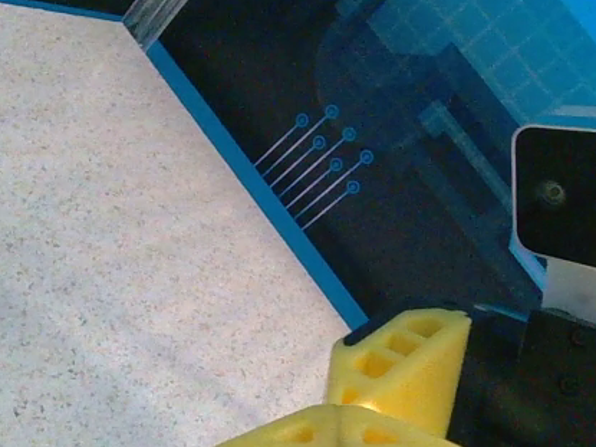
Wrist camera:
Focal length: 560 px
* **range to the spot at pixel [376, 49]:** 68 centimeters
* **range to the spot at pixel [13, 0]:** 64 centimeters
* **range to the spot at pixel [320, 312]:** 67 centimeters
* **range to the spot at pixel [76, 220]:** 49 centimeters
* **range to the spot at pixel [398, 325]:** 17 centimeters
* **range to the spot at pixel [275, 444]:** 8 centimeters
